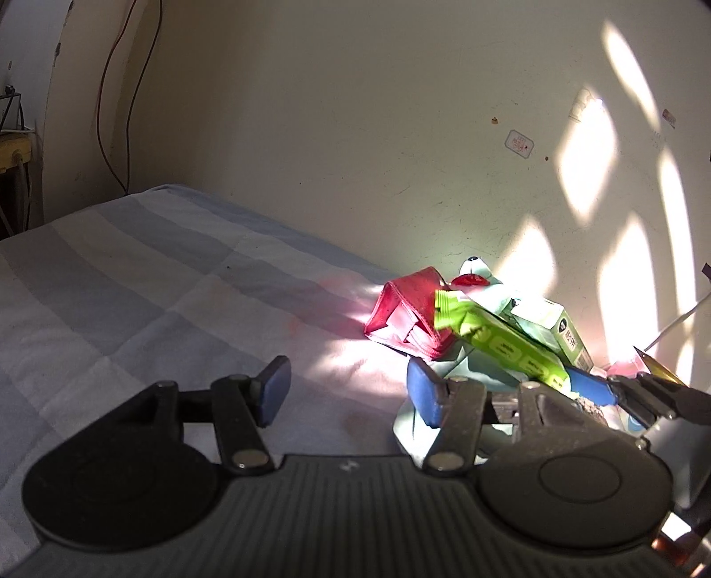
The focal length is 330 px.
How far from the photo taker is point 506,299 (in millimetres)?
305

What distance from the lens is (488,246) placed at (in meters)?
0.389

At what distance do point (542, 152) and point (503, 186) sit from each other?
6.8 cm

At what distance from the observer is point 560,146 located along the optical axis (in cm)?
31.2

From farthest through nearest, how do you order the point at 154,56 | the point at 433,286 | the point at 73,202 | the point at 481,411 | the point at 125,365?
the point at 73,202 → the point at 154,56 → the point at 433,286 → the point at 125,365 → the point at 481,411

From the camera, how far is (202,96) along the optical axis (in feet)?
1.195

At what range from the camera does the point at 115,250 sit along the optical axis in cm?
24.2

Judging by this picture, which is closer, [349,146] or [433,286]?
[433,286]

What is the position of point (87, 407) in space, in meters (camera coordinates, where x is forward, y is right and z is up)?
(0.130, -0.140, -0.065)

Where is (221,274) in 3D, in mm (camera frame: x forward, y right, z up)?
(279, -110, 11)

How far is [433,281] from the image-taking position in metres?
0.309

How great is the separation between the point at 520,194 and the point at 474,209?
6.3 cm

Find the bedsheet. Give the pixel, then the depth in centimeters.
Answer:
[147, 285], 22.8 centimeters

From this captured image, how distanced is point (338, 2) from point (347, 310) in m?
0.358

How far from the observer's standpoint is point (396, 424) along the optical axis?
19.6cm

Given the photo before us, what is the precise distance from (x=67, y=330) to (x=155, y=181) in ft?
1.146

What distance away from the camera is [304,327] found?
0.260 m

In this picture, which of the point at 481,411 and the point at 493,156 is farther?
the point at 493,156
